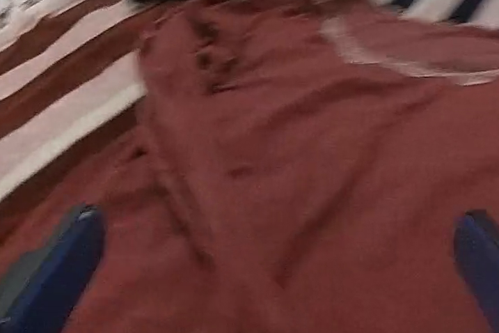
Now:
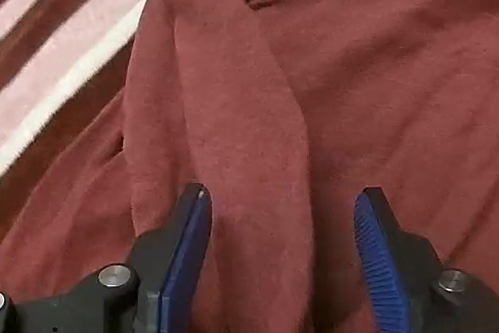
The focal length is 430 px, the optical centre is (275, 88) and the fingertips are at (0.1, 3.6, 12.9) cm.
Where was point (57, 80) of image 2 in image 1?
[70, 125]
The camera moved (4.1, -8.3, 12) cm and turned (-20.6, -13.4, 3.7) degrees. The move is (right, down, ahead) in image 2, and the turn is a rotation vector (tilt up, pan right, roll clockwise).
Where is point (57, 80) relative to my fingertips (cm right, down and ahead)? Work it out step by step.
In image 1: (70, 125)
Lens distortion: large, but it has little effect on this depth
Without the rotation = (70, 125) rotated by (20.6, 13.4, -3.7) degrees = (177, -20)
Shift in x = 177 − 57 = 120 px
Pixels from centre = 177 − 275 = -98 px
Depth = (focal length × move right − pixels from centre × move ahead) / shift = (430 × 4.1 − (-98) × 12) / 120 = (1763 − (-1176)) / 120 = 2939 / 120 = 24.5 cm
Right of the camera ≈ -13.7 cm
Down from the camera ≈ -0.5 cm
Offset = (right, down, depth) − fingertips = (-13.7, -0.5, 24.5) − (0.1, 3.6, 12.9) = (-13.8, -4.1, 11.6) cm
If I closed now, would that point be between the fingertips? no
